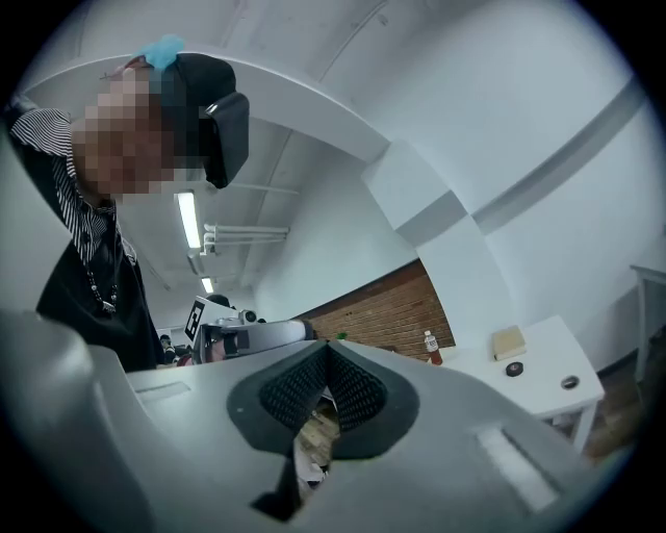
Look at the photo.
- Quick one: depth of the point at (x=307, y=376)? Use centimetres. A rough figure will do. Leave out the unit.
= 8
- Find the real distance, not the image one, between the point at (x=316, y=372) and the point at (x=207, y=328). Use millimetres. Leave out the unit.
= 156
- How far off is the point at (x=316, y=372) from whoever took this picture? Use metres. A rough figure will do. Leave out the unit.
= 0.09
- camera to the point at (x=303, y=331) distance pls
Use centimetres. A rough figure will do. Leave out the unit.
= 15
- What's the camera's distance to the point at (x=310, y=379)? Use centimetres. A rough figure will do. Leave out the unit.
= 8
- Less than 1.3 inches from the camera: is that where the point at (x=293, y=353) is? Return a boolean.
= False
